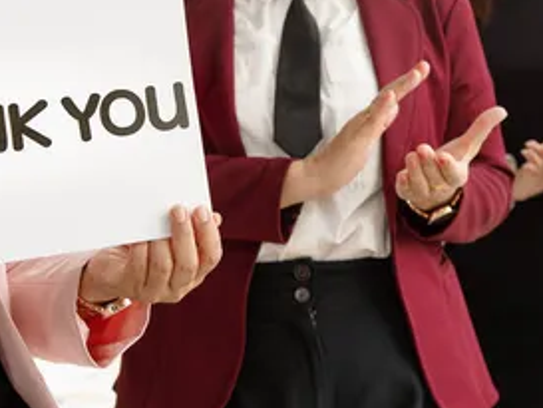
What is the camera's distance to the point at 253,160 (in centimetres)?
180

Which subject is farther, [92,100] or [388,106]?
[388,106]

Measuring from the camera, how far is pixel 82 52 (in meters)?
1.26

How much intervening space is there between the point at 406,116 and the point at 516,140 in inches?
35.8

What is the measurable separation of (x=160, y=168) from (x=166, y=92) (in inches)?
2.7

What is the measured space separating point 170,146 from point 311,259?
1.90 feet

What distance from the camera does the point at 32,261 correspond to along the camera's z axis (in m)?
1.50

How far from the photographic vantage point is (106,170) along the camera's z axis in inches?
49.9

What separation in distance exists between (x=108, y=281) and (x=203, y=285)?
17.3 inches

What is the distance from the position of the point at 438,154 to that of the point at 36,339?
1.82 ft

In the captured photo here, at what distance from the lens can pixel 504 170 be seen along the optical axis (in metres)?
2.00

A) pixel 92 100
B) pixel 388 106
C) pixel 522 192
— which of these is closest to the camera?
pixel 92 100

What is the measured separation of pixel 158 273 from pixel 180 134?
14 centimetres

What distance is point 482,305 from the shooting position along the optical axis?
2829 millimetres

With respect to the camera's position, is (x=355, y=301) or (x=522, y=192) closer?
(x=355, y=301)

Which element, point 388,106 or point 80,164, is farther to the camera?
point 388,106

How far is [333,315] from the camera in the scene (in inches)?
71.9

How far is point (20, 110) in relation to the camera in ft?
4.04

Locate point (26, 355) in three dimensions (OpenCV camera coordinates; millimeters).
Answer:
(-231, 143, 1351)

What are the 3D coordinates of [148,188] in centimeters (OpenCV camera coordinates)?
(-11, -1, 128)

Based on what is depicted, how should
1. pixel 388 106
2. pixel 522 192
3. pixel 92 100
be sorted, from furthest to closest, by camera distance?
pixel 522 192 > pixel 388 106 > pixel 92 100

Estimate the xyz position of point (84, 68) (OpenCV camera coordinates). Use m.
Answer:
(-0.16, -0.12, 1.26)

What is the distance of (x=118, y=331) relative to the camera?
149 cm
